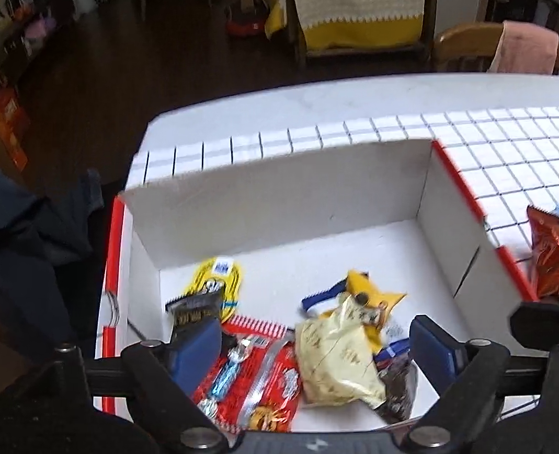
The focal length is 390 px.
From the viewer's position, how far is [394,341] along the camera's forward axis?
0.291m

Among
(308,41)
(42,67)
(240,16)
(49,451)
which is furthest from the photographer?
(42,67)

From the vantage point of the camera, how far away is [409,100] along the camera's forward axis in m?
0.531

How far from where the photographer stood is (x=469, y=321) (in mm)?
298

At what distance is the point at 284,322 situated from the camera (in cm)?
32.8

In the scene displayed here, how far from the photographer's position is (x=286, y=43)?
2.235 m

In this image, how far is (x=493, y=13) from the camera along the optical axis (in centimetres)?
261.9

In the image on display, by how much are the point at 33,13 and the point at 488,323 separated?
3.780 metres

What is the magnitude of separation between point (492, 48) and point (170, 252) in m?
0.783

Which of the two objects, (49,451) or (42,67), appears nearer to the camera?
(49,451)

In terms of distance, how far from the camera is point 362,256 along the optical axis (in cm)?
36.4

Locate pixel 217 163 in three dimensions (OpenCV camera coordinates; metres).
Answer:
(-0.076, -0.077, 0.471)

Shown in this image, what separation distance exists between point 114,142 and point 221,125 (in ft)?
4.756

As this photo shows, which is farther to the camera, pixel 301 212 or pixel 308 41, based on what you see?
pixel 308 41

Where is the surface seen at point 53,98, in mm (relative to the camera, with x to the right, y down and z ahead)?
(-1517, -842, 2187)

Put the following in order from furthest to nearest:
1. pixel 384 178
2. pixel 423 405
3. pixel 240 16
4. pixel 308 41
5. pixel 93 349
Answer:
pixel 240 16
pixel 308 41
pixel 93 349
pixel 384 178
pixel 423 405

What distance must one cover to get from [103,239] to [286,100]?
0.498m

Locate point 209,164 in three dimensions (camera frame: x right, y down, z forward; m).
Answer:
(-0.085, -0.076, 0.471)

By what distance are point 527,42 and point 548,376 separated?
2.913ft

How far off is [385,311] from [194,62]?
7.436 ft

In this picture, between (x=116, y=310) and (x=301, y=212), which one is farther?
(x=301, y=212)

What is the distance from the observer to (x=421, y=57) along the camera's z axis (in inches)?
76.69

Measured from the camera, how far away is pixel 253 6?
7.983ft
